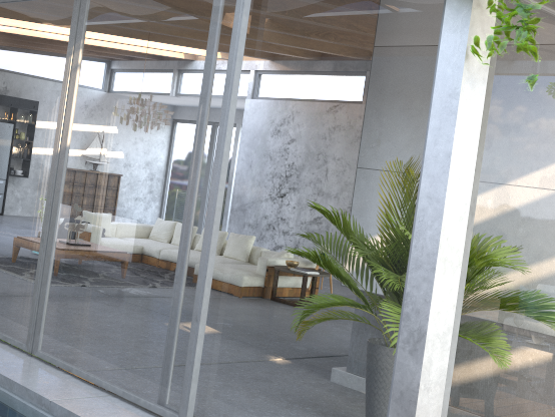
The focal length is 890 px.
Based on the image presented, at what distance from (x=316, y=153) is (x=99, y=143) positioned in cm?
199

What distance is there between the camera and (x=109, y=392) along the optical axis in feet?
19.1

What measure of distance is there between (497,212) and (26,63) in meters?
4.15

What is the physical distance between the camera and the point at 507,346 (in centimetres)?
472

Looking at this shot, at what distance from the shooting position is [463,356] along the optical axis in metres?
4.44

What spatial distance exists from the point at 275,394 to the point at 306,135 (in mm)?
1424

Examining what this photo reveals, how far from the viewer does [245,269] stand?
16.9ft

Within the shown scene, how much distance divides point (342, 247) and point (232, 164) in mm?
1005

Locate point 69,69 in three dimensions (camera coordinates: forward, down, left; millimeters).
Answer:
(6525, -1024, 1534)

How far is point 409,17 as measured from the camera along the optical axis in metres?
4.43

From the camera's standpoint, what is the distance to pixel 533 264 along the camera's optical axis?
190 inches

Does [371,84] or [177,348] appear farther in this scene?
[177,348]

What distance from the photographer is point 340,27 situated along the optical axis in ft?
15.6

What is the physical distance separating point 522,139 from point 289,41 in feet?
4.63

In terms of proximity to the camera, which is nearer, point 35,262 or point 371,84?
point 371,84

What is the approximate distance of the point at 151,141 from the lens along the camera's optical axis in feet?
18.8

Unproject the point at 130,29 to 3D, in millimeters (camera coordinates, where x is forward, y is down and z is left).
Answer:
(6020, -1219, 1000)

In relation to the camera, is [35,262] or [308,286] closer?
[308,286]

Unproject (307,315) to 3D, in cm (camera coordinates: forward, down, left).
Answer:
(477, 57, -16)

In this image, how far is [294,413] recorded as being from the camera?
4786 millimetres

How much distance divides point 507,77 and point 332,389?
1.82 metres

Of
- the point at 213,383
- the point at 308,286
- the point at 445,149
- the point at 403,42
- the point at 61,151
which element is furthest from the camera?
the point at 61,151

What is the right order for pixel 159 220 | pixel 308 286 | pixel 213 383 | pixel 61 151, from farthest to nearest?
pixel 61 151, pixel 159 220, pixel 213 383, pixel 308 286
